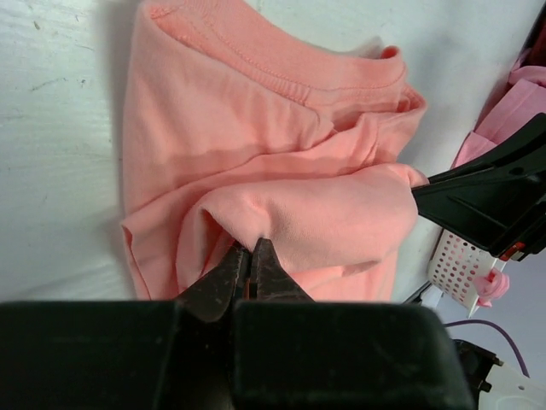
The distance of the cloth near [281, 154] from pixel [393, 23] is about 13.2 centimetres.
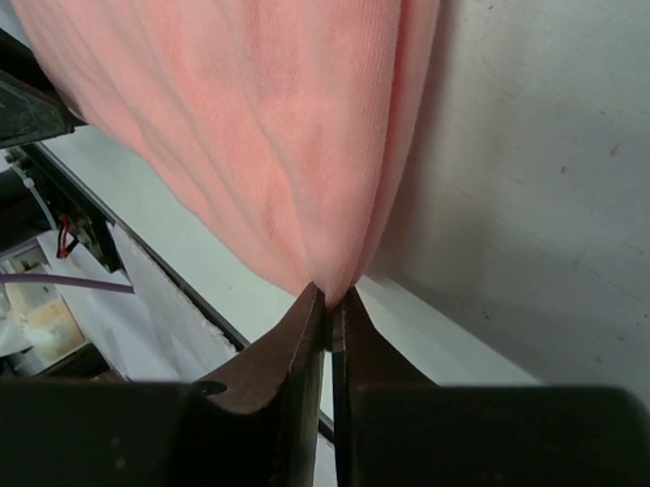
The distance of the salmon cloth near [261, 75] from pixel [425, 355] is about 9.9 centimetres.
